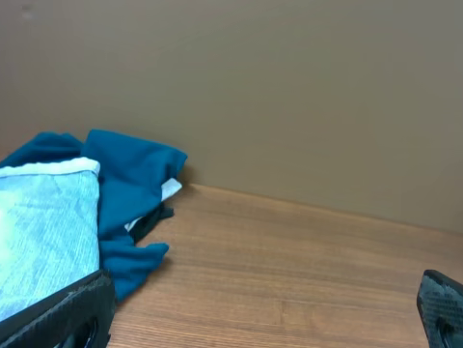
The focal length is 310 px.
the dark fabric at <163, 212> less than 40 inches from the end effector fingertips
yes
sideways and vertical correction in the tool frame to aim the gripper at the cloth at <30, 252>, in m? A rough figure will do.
0.23 meters left, 0.13 meters down
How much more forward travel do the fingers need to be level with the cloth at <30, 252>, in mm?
165 millimeters
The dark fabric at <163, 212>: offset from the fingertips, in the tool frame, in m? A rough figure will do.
0.17 meters left, 0.20 meters down, 0.34 meters forward
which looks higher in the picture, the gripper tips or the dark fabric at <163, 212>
the dark fabric at <163, 212>
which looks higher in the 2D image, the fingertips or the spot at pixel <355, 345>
the fingertips
